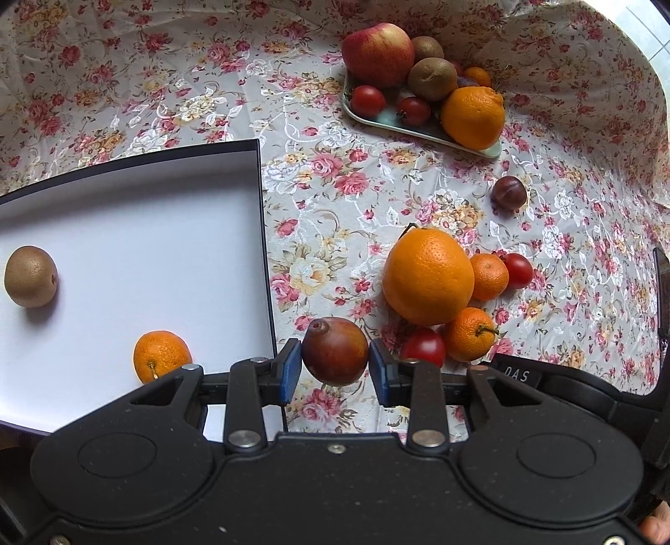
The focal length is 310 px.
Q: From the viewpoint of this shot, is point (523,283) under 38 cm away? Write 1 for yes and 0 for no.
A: 1
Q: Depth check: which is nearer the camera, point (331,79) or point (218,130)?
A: Comparing point (331,79) and point (218,130), the smaller distance from the camera belongs to point (218,130).
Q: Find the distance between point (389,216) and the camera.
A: Point (389,216) is at a depth of 26.4 cm.
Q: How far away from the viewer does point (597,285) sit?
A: The estimated depth of point (597,285) from the camera is 29.4 cm.
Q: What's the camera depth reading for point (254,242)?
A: From where the picture was taken, point (254,242) is about 23.5 cm away.
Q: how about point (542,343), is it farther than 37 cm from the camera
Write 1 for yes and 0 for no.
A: 0
